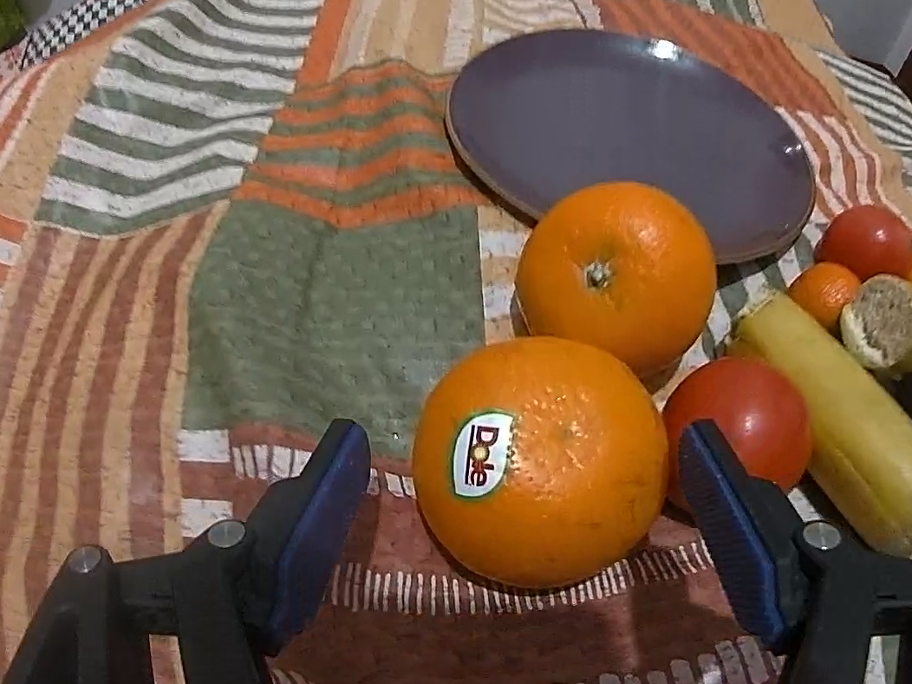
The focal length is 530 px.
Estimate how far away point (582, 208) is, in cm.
15.8
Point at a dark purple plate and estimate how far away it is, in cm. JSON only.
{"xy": [550, 115], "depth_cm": 26.3}
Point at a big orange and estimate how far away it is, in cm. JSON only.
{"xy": [541, 456], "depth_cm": 10.8}
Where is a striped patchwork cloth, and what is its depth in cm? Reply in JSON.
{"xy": [213, 233], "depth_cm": 17.8}
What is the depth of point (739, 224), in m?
0.229
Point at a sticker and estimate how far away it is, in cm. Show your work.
Position in the image: (483, 440)
Endpoints: (473, 498), (488, 411)
Size in the image = √((488 - 473)² + (498 - 411)²) = 88 px
Actual size ≈ 1.9 cm
Depth = focal length × actual size / size in the image = 530 × 1.9 / 88 = 11.4 cm
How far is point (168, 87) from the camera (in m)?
0.231
